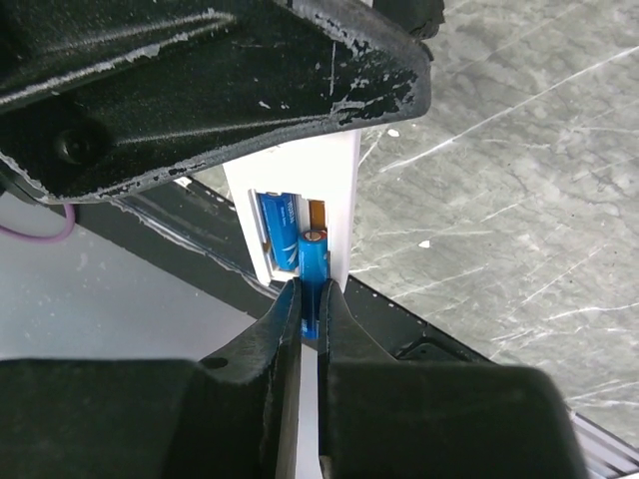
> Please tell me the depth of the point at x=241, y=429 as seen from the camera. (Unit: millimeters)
56 mm
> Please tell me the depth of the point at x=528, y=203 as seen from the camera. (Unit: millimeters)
306 mm
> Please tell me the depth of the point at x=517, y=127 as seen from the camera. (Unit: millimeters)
272 mm
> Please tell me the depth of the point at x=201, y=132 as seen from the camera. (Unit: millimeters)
79 mm
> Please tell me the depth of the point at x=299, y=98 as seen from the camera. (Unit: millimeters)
72 mm
